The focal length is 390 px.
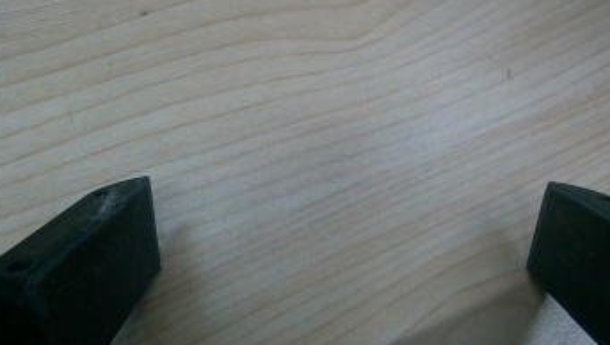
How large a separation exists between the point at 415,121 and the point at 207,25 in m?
0.076

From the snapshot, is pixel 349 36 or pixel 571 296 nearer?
pixel 571 296

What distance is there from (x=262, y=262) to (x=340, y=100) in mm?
54

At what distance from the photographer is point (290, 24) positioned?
0.132 m

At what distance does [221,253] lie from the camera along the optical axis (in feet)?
0.322

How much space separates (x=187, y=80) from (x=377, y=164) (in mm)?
64

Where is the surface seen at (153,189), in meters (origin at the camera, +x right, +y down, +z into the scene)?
(-0.041, 0.005, 0.105)

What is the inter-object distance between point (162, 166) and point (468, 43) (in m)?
0.105

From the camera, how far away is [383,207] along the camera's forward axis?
103 mm

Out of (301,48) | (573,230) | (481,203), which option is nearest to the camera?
(573,230)

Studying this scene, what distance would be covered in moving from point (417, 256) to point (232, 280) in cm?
4.7

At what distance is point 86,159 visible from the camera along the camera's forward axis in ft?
0.361

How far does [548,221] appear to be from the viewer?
7.9 centimetres

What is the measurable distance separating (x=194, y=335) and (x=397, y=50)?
10.3cm

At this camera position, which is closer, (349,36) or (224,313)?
(224,313)

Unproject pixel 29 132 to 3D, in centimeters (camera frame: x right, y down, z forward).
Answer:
(-8.1, -1.2, 11.4)

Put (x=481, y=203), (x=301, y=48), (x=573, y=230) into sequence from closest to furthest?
(x=573, y=230) < (x=481, y=203) < (x=301, y=48)

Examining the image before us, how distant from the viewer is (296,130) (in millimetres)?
114

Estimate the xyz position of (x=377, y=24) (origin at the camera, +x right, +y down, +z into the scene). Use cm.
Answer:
(2.5, -5.1, 13.2)

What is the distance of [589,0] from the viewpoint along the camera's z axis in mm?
137

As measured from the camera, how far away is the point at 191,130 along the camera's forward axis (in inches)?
4.48

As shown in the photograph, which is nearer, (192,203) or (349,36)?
(192,203)

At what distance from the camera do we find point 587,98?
0.119m
